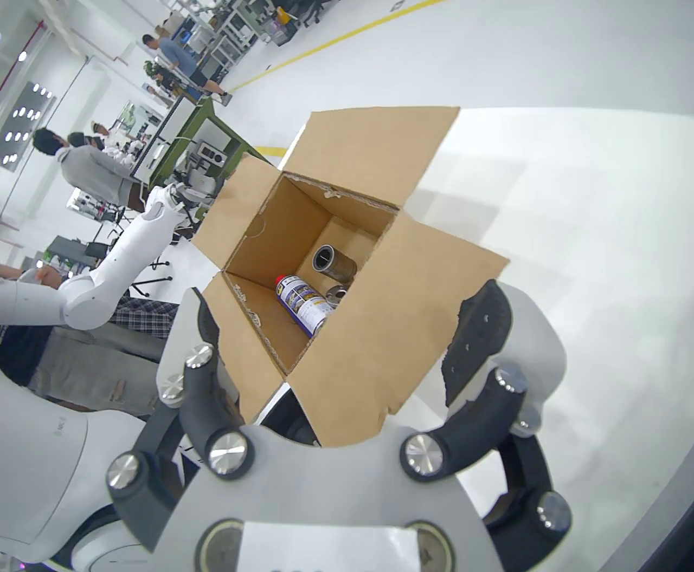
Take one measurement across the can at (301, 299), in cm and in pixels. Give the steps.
Real span ≈ 6.1 cm
Edge pixels: (290, 314), (311, 287)
Span in pixels = √((311 − 290)² + (314 − 287)²) = 34 px
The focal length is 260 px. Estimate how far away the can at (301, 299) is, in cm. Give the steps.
Depth = focal length × real span ÷ span in pixels = 260 × 6.1 ÷ 34 = 46.6 cm
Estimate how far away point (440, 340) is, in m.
0.20
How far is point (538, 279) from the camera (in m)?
0.31
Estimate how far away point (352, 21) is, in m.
2.63
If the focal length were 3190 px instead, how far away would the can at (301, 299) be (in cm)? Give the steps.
Depth = focal length × real span ÷ span in pixels = 3190 × 6.1 ÷ 34 = 572.3 cm
